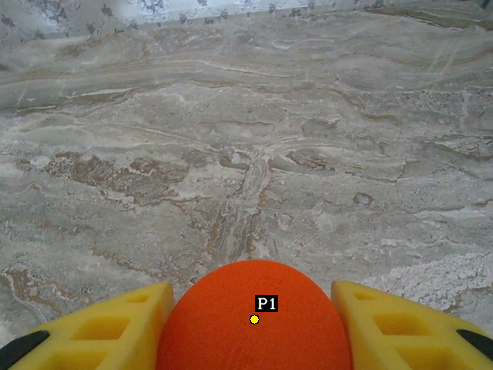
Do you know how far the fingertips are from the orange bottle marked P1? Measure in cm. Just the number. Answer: 1.9
